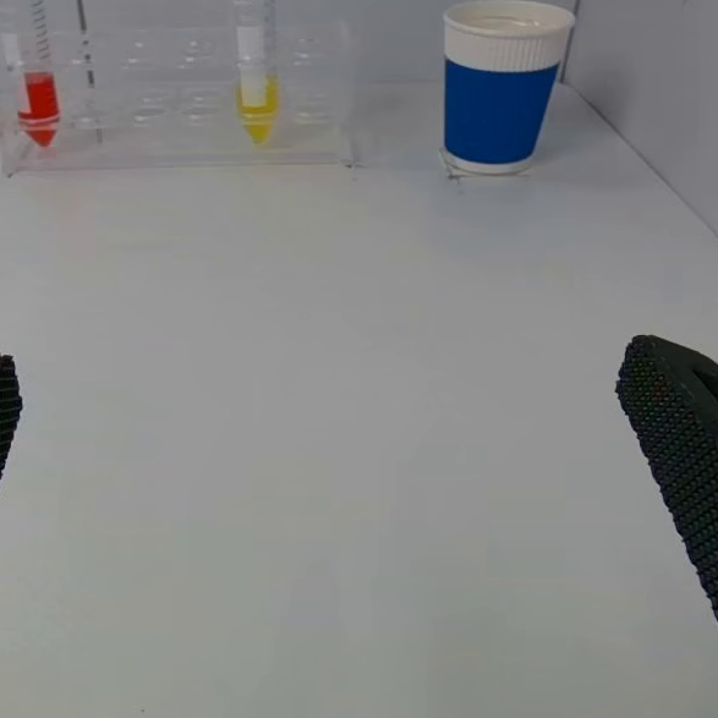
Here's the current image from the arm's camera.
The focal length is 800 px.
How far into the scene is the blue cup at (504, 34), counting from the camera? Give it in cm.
about 45.4cm

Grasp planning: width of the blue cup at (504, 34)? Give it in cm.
about 6.4cm

